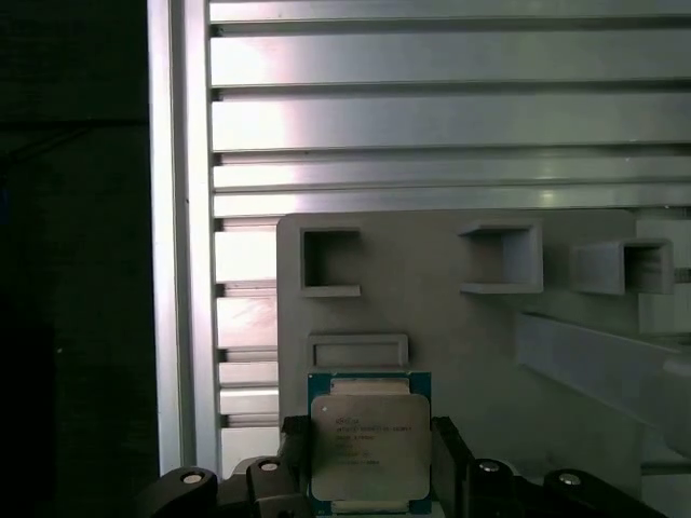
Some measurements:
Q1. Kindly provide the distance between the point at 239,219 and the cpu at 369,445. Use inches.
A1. Roughly 6.4 in

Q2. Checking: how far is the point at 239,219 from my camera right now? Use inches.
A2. Roughly 10.4 in

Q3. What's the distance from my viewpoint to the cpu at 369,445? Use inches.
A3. Roughly 5.9 in

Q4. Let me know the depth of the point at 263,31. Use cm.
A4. Roughly 26.4 cm

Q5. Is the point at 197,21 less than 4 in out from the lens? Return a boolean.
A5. False

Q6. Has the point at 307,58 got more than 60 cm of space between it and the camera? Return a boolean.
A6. False

